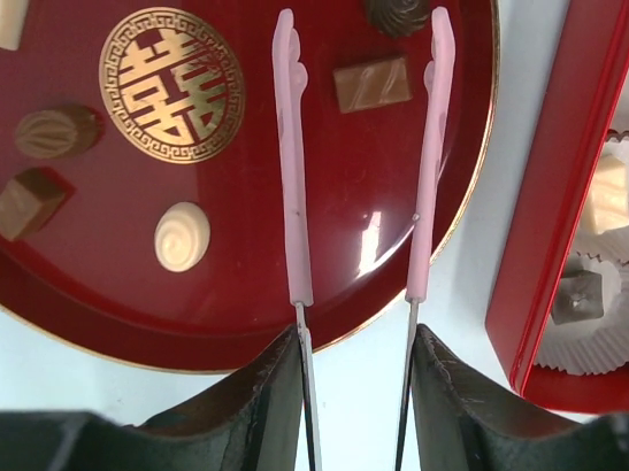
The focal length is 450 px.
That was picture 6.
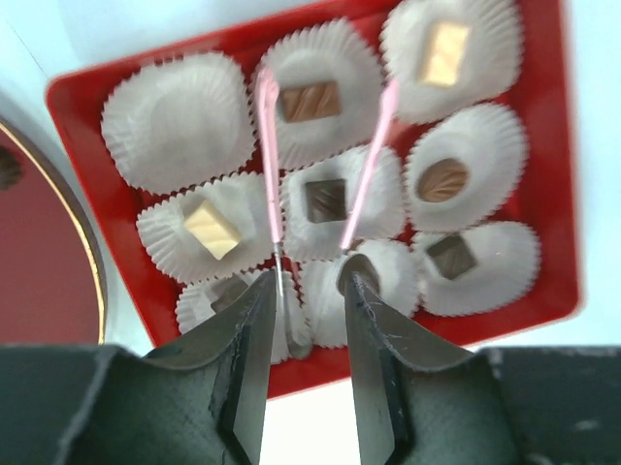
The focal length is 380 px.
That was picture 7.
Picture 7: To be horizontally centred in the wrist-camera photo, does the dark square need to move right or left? Left
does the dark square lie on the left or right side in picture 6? Right
